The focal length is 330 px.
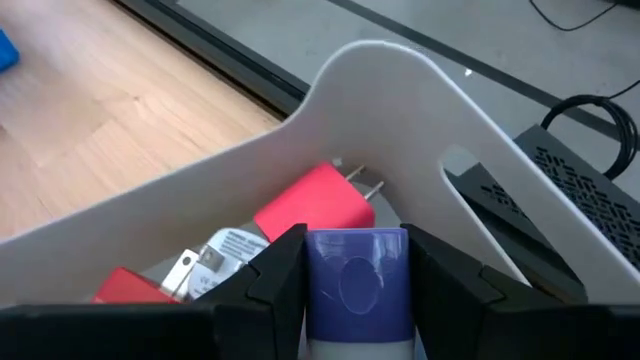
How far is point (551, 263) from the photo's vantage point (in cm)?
11.9

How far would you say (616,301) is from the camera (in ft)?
0.26

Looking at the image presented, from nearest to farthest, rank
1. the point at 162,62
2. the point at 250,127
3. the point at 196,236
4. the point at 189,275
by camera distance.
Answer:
the point at 189,275
the point at 196,236
the point at 250,127
the point at 162,62

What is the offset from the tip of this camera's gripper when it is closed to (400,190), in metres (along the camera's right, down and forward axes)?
(0.026, -0.015, 0.036)

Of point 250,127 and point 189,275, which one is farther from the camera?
point 250,127

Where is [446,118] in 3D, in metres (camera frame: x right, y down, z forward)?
(0.042, -0.021, 0.107)

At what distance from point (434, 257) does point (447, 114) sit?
5.2 cm

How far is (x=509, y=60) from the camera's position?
4.751 feet

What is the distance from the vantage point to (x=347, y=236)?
84mm

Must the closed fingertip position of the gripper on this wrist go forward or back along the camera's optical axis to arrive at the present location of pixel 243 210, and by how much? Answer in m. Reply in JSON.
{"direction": "forward", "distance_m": 0.037}

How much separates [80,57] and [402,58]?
22.9 cm

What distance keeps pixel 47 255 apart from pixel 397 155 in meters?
0.13

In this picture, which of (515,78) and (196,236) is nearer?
(196,236)

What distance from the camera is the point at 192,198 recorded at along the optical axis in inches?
4.93

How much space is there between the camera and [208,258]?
0.11 m

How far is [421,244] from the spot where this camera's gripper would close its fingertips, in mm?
28

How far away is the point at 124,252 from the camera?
0.13 meters

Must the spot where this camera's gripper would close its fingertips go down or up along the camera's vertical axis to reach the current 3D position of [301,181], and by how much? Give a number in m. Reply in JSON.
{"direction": "up", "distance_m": 0.019}

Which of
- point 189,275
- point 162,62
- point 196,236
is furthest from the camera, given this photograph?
point 162,62

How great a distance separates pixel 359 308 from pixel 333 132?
2.91 inches

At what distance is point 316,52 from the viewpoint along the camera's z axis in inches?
57.31

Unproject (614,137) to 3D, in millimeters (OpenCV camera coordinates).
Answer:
(1088, -166, 1186)

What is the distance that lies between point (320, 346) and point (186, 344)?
52 mm

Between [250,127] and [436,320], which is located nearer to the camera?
[436,320]

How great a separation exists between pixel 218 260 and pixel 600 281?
0.11 meters

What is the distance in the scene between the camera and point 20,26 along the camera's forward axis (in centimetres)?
23.9

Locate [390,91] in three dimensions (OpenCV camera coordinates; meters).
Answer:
(0.025, -0.032, 0.115)
